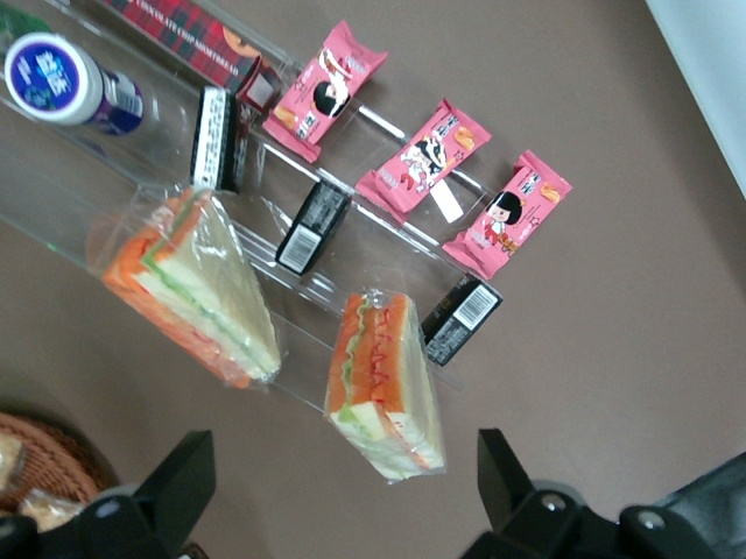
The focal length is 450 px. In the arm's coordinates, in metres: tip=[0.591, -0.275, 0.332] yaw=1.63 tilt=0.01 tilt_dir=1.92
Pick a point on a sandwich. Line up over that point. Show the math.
Sandwich: at (379, 404)
Where the gripper would land: (361, 335)
Offset right in the image ≈ 0.010 m
Offset up in the image ≈ -0.026 m
Image right, in the arm's axes = (cos(yaw), sin(yaw)) = (cos(1.63), sin(1.63)) = (-0.059, 0.998)
Image up, in the arm's axes = (-sin(yaw), cos(yaw)) = (-0.998, -0.059)
Move = offset right × image right + offset up × image up = 0.010 × (-0.059, 0.998) + (-0.026) × (-0.998, -0.059) = (0.025, 0.012) m
Target = tip + move = (0.591, -0.275) + (0.025, 0.012) = (0.616, -0.263) m
Length of the move = √(0.025² + 0.012²) = 0.028 m
Lined up before moving (within 0.02 m)? 0.028 ≥ 0.02, so no
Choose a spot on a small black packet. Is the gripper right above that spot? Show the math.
Small black packet: at (467, 305)
Where the gripper would land: (361, 335)
Offset right in the image ≈ 0.082 m
Offset up in the image ≈ 0.007 m
Image right, in the arm's axes = (cos(yaw), sin(yaw)) = (cos(1.63), sin(1.63)) = (-0.059, 0.998)
Image up, in the arm's axes = (-sin(yaw), cos(yaw)) = (-0.998, -0.059)
Move = offset right × image right + offset up × image up = 0.082 × (-0.059, 0.998) + 0.007 × (-0.998, -0.059) = (-0.012, 0.081) m
Target = tip + move = (0.591, -0.275) + (-0.012, 0.081) = (0.579, -0.194) m
Length of the move = √((-0.012)² + 0.081²) = 0.082 m
Lined up (within 0.02 m)? 0.082 ≥ 0.02, so no
